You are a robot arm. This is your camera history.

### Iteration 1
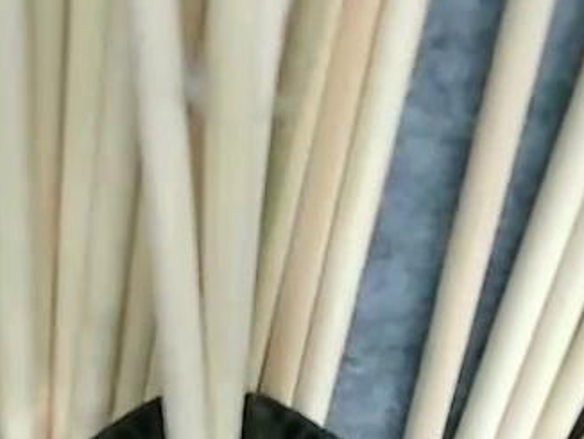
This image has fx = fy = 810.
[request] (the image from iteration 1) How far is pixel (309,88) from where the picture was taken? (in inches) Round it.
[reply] 4 in
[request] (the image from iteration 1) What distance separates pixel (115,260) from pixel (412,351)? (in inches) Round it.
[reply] 2 in

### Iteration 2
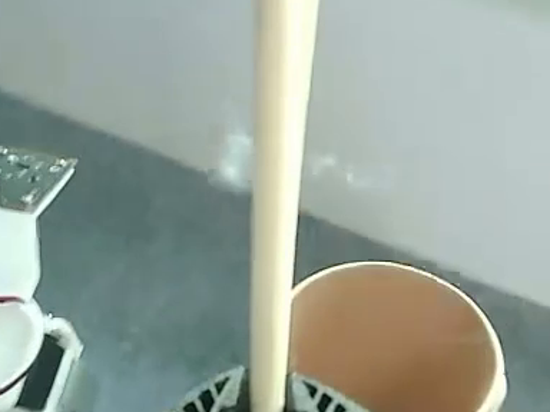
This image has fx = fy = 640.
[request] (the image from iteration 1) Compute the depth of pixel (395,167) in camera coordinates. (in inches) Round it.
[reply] 4 in

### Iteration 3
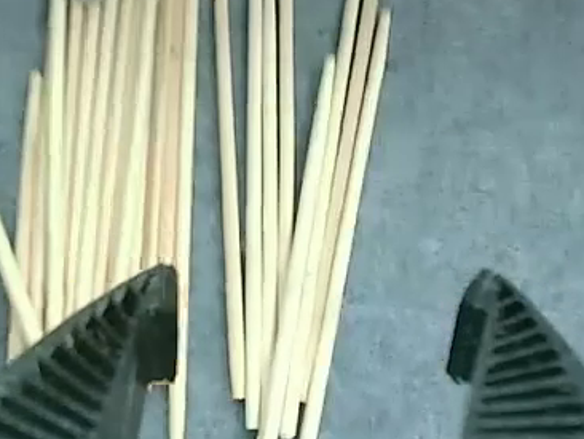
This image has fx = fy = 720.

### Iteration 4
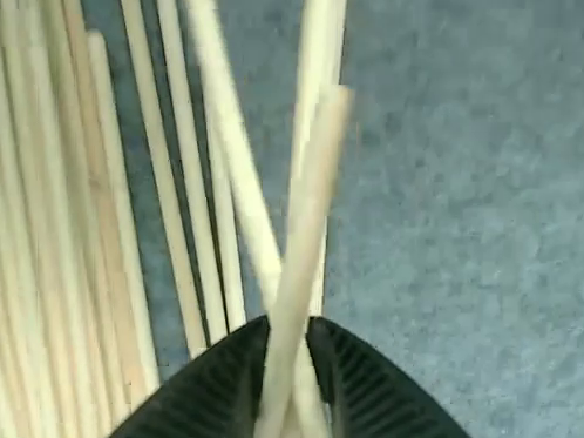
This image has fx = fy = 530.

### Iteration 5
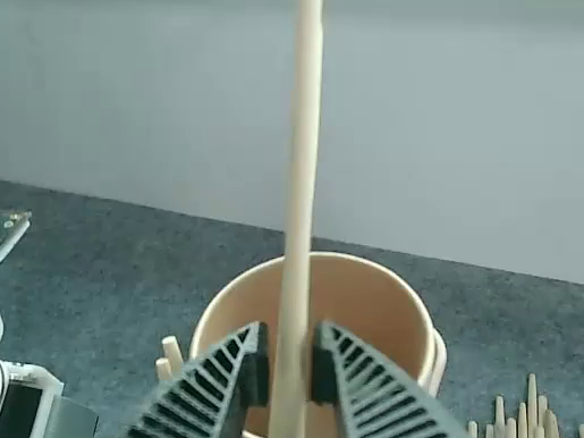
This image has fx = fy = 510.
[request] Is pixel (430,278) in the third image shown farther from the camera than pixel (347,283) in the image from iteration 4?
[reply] yes
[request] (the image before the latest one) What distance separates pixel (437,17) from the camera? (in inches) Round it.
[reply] 7 in
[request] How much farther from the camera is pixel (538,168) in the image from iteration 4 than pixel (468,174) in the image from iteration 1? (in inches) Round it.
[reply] 3 in
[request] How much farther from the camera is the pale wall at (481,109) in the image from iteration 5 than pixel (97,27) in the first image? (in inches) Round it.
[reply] 11 in
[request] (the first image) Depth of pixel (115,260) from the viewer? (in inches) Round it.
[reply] 5 in
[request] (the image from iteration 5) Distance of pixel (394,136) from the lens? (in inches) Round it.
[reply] 17 in
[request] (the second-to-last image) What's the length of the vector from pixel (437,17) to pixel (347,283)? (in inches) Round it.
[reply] 4 in
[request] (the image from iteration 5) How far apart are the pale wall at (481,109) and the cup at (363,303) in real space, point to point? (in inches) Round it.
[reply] 10 in
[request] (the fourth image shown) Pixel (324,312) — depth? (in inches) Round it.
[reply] 7 in
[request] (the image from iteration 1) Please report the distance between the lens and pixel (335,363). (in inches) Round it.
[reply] 5 in
